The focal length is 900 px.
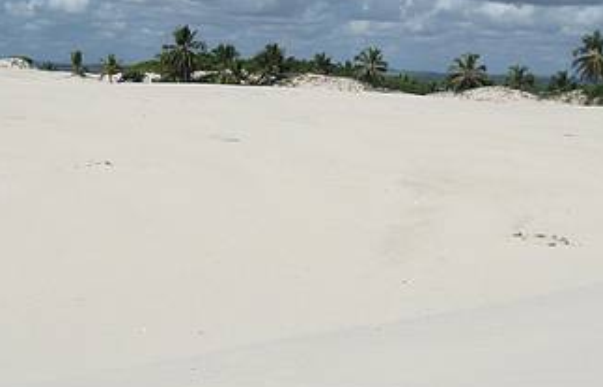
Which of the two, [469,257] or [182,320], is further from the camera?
[469,257]

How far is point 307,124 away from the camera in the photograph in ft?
83.9

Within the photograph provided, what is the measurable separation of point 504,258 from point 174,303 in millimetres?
5186

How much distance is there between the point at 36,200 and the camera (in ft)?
45.9

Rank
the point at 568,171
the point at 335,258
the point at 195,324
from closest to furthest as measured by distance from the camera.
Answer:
1. the point at 195,324
2. the point at 335,258
3. the point at 568,171

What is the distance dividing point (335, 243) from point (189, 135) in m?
9.01

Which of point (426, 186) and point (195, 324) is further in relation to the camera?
point (426, 186)

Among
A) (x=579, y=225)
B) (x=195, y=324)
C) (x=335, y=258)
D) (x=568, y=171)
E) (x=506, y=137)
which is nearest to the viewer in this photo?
(x=195, y=324)

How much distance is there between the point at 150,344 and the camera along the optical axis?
8849 millimetres

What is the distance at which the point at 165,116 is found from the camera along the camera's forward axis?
25144mm

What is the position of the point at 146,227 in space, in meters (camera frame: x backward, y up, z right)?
(-13.24, -0.50, -2.29)

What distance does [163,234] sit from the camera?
1295 cm

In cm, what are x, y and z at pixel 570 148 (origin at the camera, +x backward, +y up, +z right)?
(-2350, 116, 689)

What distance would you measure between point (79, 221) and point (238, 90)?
88.8 ft

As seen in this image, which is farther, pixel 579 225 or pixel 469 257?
pixel 579 225

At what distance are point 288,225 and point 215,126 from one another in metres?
10.1

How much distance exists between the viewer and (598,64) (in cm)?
8058

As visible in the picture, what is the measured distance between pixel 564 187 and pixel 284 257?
8.03 metres

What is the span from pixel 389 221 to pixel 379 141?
8241 millimetres

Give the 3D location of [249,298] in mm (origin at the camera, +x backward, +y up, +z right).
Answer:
(-10561, -1217, -612)

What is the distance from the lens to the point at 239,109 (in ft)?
96.7

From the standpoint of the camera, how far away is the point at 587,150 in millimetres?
23334

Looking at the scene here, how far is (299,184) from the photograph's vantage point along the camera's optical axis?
16.9 meters
